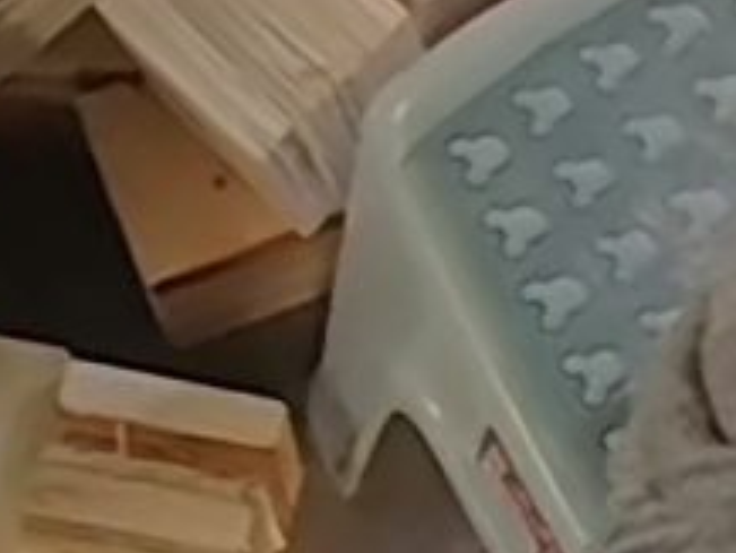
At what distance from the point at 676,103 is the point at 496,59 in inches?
2.13

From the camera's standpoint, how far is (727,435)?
429mm

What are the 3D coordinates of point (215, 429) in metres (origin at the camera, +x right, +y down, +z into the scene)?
(-0.061, 0.061, 0.750)

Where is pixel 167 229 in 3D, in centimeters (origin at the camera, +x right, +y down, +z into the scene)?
(-8.4, -2.0, 79.8)

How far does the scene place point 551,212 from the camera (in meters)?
0.54

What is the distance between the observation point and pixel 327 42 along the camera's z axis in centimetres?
70.7

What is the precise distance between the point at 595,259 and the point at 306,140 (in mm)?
201

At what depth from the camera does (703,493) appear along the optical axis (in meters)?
0.43

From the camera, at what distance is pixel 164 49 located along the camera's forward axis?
71.9 cm

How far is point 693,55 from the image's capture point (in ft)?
1.82

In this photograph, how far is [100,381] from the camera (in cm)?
76.2

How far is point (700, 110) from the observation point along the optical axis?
548mm

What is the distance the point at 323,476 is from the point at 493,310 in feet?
1.03

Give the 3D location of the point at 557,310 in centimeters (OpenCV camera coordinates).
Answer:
(5.3, 0.9, 52.7)

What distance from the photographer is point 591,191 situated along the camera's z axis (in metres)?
0.54
